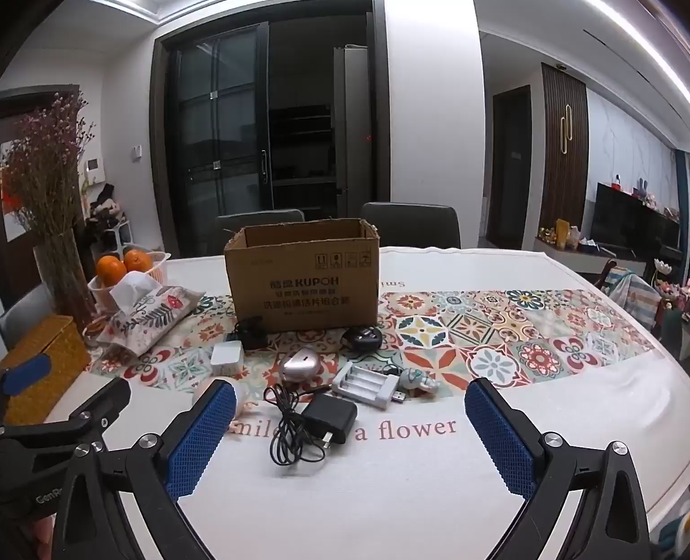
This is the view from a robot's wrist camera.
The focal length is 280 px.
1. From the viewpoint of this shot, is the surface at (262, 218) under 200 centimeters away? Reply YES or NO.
YES
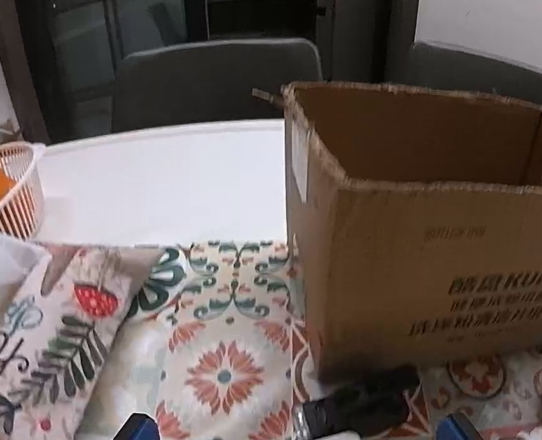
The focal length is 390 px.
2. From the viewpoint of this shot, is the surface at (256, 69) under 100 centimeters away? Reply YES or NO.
YES
